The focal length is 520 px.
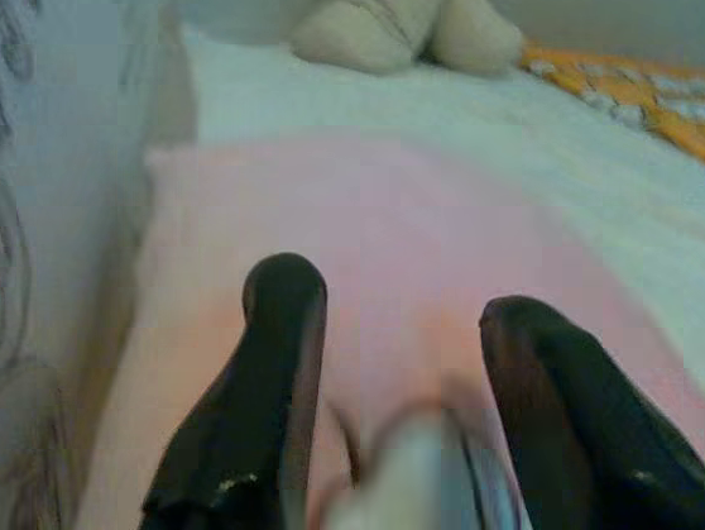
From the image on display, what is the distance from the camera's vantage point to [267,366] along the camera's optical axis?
6.9 centimetres

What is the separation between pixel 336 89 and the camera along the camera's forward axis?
83.7cm

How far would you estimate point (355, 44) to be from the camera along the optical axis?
0.934 m

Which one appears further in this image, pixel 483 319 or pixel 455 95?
pixel 455 95

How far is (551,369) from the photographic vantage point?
73mm

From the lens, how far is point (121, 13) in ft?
1.263

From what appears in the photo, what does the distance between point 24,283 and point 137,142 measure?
226mm

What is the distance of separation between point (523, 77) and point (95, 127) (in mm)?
1074

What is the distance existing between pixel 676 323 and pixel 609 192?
28.2cm

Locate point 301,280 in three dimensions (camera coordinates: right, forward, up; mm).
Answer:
(-9, 93, -3)

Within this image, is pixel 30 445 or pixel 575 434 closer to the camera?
pixel 575 434

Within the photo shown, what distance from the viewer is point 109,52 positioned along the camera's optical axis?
1.073ft

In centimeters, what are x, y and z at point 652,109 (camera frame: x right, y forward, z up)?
(61.6, 103.9, 31.9)

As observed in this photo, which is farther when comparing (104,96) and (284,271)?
(104,96)

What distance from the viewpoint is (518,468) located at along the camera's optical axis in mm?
82

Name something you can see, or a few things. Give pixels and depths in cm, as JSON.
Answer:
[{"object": "pale plush toy", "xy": [399, 13], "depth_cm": 97.2}, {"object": "orange patterned cloth", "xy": [663, 103], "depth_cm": 110.6}]

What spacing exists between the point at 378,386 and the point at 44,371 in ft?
0.338

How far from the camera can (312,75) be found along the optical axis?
2.888ft
